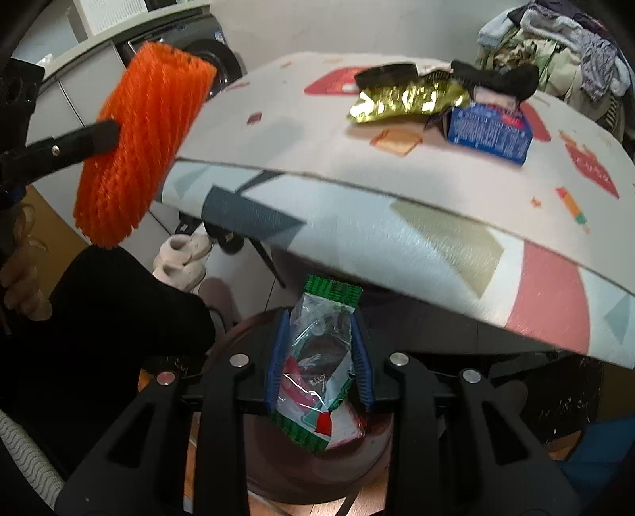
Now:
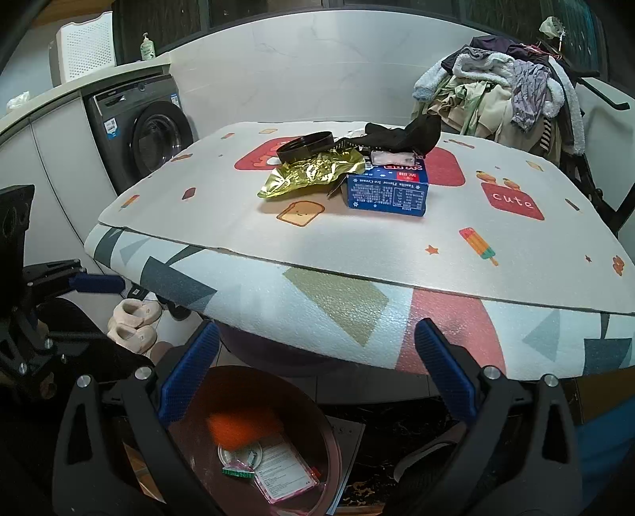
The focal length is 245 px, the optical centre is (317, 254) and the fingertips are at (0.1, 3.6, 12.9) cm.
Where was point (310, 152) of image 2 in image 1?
[395, 81]
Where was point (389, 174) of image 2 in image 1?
[493, 114]
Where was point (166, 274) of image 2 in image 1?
[236, 204]
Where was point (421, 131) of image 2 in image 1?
[529, 76]
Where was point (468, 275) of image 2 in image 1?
[567, 238]
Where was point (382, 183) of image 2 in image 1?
[488, 122]
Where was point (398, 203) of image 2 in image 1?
[500, 147]
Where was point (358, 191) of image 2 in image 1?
[461, 126]
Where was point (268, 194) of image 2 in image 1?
[360, 118]
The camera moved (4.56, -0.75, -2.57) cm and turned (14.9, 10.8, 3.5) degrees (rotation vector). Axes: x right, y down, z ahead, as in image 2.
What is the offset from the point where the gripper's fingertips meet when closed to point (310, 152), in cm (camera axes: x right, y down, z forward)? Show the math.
Match in image 1: (395, 81)
Lens distortion: too large to triangulate
Depth by eye ≈ 32.7 cm
Right of the camera ≈ -1.1 cm
Down from the camera ≈ -14.5 cm
From the fingertips = (right, down, depth) − fingertips = (-1.1, -14.5, 32.7) − (0.1, 3.6, 12.9) = (-1.2, -18.1, 19.8) cm
Between the fingers? no
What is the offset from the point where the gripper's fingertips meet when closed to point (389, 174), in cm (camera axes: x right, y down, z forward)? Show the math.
Match in image 1: (493, 114)
Lens distortion: too large to triangulate
Depth by eye ≈ 22.7 cm
Right of the camera ≈ 7.1 cm
Down from the camera ≈ -8.0 cm
From the fingertips = (right, down, depth) − fingertips = (7.1, -8.0, 22.7) − (0.1, 3.6, 12.9) = (7.0, -11.6, 9.8) cm
Between the fingers? no
